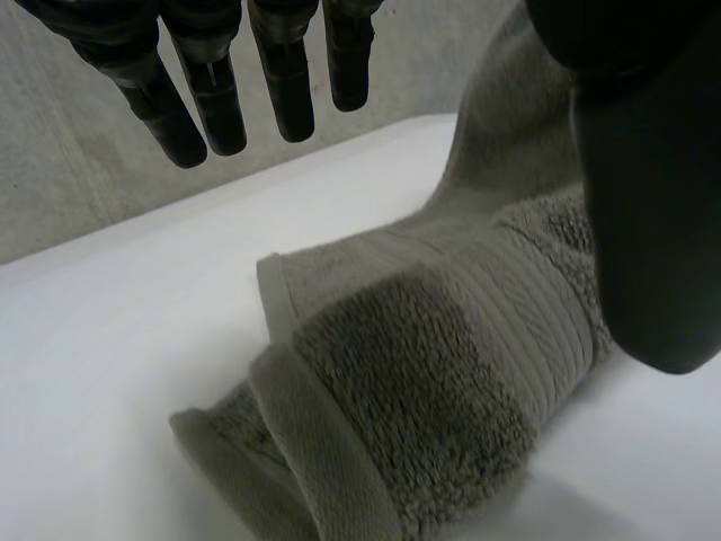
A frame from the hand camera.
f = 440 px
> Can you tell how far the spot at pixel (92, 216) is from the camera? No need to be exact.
63 cm
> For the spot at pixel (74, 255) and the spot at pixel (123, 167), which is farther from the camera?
The spot at pixel (123, 167)
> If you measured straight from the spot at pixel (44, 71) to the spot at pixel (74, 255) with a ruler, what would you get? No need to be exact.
24 cm
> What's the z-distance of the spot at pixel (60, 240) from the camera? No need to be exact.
61 cm
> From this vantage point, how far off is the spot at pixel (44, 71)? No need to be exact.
56 cm
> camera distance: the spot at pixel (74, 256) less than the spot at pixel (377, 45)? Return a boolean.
True
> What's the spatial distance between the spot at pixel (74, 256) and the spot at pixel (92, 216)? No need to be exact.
12 cm
